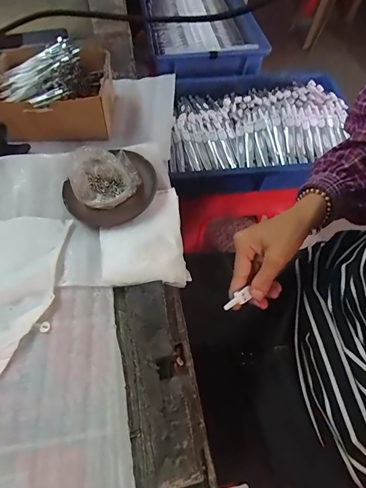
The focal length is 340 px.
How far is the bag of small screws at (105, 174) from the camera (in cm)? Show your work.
Opposite edges: (68, 179), (140, 179)
Real span: about 9.0 cm
Span in the image = 140 - 68 = 72 px
Depth = focal length * real span / span in the image = 340 * 9.0 / 72 = 42.5 cm
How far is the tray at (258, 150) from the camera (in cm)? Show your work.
Opposite edges: (171, 137), (343, 127)
Real span: about 34.9 cm
Span in the image = sqrt((343 - 171)^2 + (137 - 127)^2) = 172 px
Depth = focal length * real span / span in the image = 340 * 34.9 / 172 = 69.0 cm
